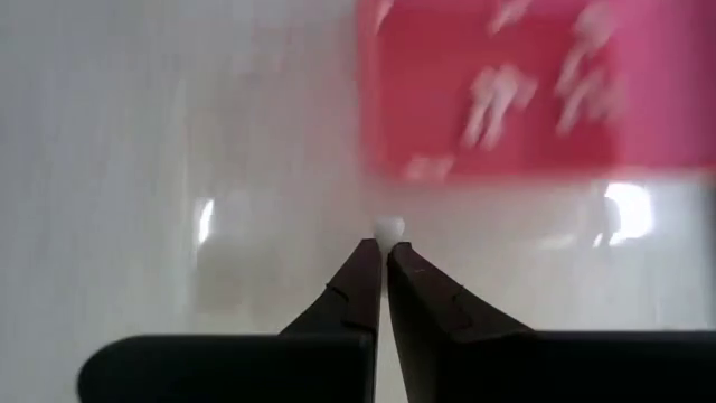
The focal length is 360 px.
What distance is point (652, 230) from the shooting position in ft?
0.752

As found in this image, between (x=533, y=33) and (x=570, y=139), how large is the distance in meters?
0.068

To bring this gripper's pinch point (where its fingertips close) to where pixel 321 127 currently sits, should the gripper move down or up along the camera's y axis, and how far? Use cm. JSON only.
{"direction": "up", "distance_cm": 5.7}

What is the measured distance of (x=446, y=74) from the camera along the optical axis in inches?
8.15

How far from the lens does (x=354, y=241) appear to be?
194mm

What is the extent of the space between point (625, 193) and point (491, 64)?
11.8 centimetres

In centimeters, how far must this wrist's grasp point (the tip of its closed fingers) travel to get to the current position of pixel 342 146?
10.1

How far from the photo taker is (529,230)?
0.699ft

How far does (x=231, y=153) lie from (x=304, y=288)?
0.078 m

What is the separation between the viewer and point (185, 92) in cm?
18.3

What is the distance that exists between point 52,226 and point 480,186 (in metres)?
0.217

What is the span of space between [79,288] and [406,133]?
17.7 cm

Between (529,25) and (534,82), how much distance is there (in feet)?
0.117

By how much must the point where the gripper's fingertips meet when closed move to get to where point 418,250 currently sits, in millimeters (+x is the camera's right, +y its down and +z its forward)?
(24, 9, 91)

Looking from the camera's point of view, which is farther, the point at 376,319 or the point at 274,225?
the point at 274,225

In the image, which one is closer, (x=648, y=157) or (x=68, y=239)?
(x=68, y=239)

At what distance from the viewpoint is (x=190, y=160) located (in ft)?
0.595

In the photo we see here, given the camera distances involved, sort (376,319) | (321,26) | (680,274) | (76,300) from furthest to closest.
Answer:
(680,274) > (321,26) > (76,300) > (376,319)

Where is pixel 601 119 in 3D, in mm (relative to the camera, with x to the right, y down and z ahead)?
(151, -49, 222)

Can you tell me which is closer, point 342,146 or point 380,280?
point 380,280

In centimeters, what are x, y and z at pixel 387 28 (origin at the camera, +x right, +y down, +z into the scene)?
(1.7, -9.6, 20.4)

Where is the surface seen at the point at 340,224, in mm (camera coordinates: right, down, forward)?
(-8, 13, 193)

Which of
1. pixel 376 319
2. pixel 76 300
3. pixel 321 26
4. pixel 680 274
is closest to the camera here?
pixel 376 319

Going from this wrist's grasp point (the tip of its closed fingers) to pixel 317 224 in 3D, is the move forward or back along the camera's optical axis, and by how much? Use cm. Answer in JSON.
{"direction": "forward", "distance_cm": 8.2}

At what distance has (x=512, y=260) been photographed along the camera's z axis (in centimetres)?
21.0

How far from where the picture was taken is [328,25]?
0.654 ft

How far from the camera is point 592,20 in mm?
221
